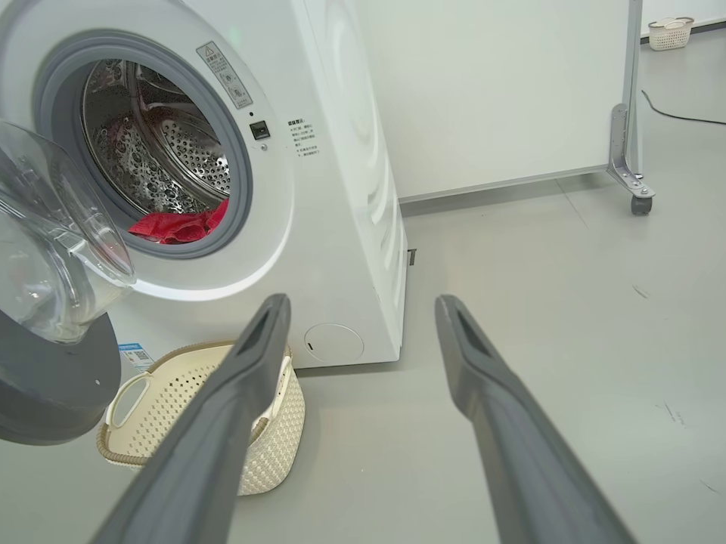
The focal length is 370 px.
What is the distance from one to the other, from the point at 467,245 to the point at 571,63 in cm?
41.3

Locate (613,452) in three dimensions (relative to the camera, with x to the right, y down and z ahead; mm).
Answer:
(295, 213, 427)

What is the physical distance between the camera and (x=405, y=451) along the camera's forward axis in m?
0.496

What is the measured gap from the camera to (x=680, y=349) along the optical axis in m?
0.523

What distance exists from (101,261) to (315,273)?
10.17 inches

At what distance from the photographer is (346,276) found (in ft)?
1.737

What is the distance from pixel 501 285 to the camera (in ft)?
2.454

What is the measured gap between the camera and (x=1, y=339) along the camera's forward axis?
26.4 cm

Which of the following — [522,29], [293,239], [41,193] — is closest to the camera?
[41,193]

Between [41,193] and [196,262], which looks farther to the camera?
[196,262]

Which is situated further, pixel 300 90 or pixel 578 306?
pixel 578 306

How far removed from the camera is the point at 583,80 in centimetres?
79.7

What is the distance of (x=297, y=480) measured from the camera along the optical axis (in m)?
0.499

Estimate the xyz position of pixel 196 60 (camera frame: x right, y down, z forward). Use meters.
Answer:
(-0.186, -0.236, 0.421)

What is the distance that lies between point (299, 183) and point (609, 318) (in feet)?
1.723

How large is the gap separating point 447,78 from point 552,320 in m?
0.553

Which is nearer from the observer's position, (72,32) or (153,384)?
(72,32)

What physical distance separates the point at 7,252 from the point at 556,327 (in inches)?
27.96

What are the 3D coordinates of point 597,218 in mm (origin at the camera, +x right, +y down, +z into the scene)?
(519, -118, 856)

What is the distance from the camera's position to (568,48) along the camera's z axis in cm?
77.3

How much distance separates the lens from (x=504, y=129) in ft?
2.862

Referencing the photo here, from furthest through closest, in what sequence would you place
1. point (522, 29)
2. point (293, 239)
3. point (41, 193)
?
point (522, 29) → point (293, 239) → point (41, 193)

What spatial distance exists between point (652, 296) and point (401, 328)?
413 millimetres
